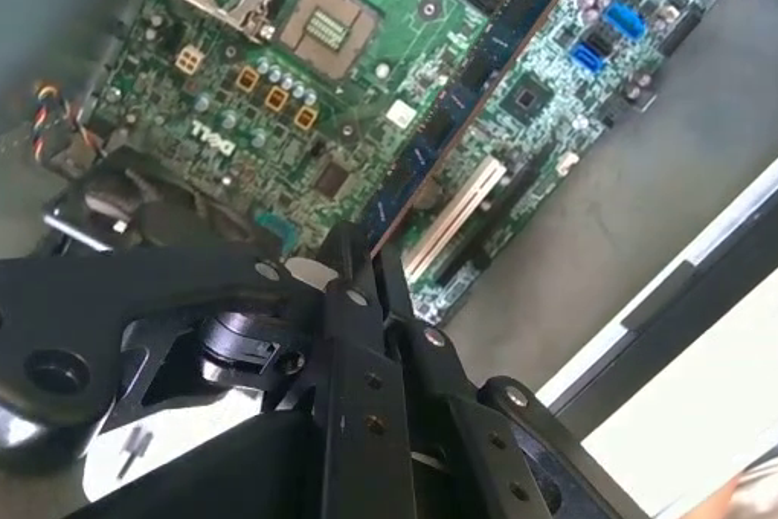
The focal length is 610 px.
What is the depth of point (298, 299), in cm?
11.9
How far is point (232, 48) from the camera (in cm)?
32.0
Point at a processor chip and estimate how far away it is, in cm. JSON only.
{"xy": [328, 29], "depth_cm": 31.5}
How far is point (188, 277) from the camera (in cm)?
10.1
